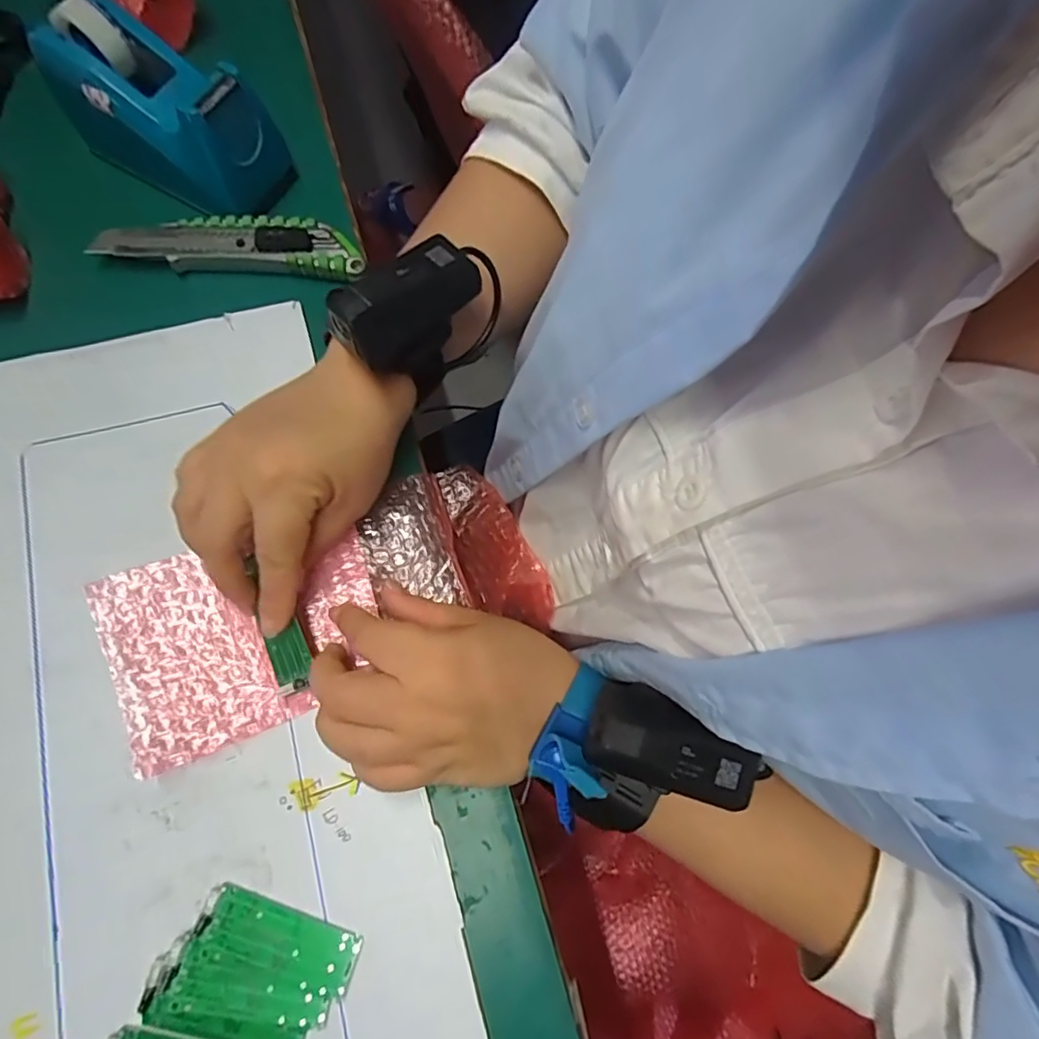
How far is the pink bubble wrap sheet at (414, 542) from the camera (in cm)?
30.5
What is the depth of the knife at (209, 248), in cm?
34.7
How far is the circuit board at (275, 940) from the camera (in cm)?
25.1
